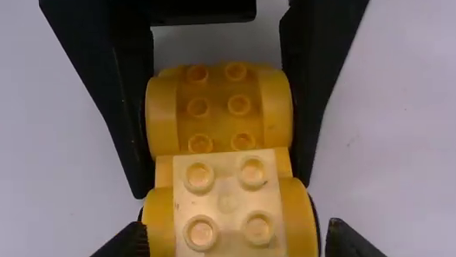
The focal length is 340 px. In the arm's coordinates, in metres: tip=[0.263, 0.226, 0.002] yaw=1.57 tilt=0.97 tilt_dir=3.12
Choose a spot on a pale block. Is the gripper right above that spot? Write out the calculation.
Pale block: pixel (231, 248)
Where the gripper would land: (236, 241)
Offset right in the picture ≈ -0.002 m
Offset up in the picture ≈ -0.002 m
Picture right, in the arm's axes = (cos(yaw), sin(yaw)) = (cos(1.57), sin(1.57)) = (0.001, 1.000)
Picture up, in the arm's axes = (-sin(yaw), cos(yaw)) = (-1.000, 0.001)
Move = offset right · picture right + offset up · picture up = -0.002 · (0.001, 1.000) + (-0.002) · (-1.000, 0.001) = (0.002, -0.002) m
Target = tip + move = (0.263, 0.226) + (0.002, -0.002) = (0.265, 0.224) m
Length of the move = √(0.002² + (-0.002)²) = 0.003 m
Lined up (within 0.02 m)? 0.003 < 0.02, so yes
